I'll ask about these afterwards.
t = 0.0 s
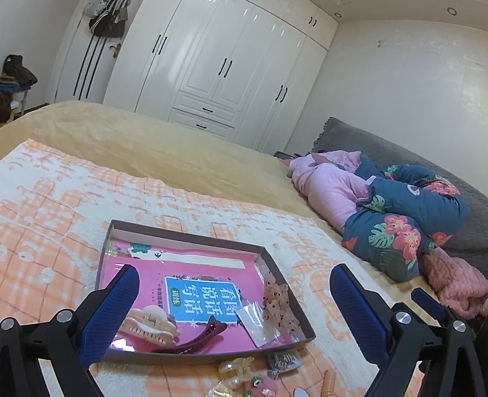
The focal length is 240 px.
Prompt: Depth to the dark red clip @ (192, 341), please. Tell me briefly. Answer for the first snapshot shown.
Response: 229 millimetres.

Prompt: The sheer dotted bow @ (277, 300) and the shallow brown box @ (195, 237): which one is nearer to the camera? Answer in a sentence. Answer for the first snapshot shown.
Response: Pretty sure it's the sheer dotted bow.

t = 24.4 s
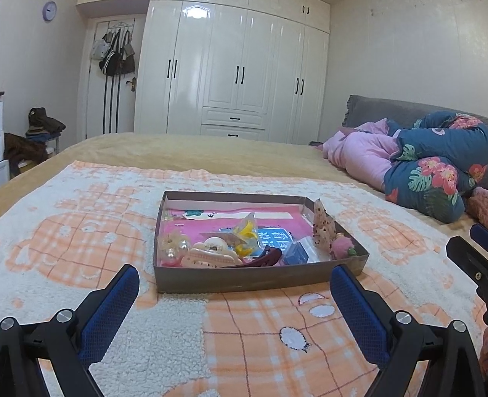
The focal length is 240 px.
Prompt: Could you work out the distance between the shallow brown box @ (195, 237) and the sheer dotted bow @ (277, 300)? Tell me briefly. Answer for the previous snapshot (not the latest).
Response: Estimated: 182 millimetres.

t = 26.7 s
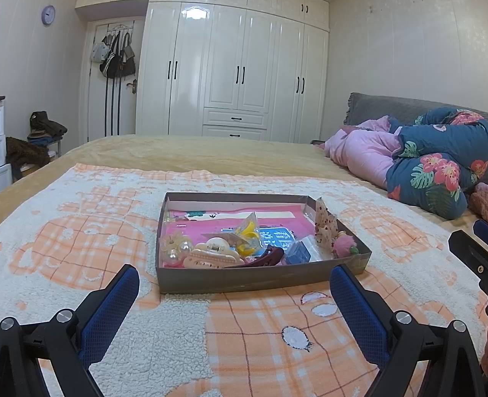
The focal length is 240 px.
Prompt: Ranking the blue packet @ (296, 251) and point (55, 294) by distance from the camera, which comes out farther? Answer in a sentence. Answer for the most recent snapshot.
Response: The blue packet @ (296, 251) is further.

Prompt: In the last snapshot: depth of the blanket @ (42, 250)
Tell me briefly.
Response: Close to 248 millimetres.

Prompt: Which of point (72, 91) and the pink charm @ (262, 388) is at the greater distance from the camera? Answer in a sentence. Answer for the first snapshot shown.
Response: The more distant is point (72, 91).

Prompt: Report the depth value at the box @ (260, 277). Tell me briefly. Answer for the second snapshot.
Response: Somewhere near 262 millimetres.

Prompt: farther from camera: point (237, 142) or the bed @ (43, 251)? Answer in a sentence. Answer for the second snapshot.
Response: It would be point (237, 142).

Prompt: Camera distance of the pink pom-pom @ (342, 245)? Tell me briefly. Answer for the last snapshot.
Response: Roughly 306 millimetres.

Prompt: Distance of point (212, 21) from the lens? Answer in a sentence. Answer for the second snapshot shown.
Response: The depth is 2179 millimetres.

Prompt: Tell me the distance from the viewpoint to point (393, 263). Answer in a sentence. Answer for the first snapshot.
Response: The camera is 664 millimetres from point (393, 263).

